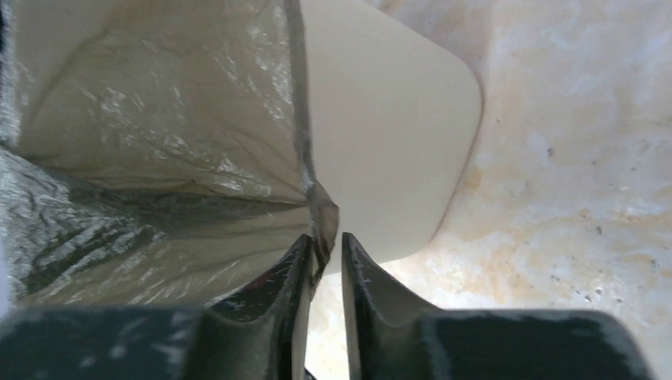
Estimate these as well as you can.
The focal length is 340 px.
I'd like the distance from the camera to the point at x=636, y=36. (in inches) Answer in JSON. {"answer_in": 8}
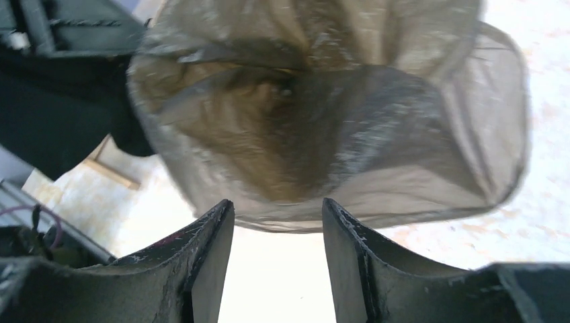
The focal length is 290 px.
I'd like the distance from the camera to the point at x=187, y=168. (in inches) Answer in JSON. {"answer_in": 7}
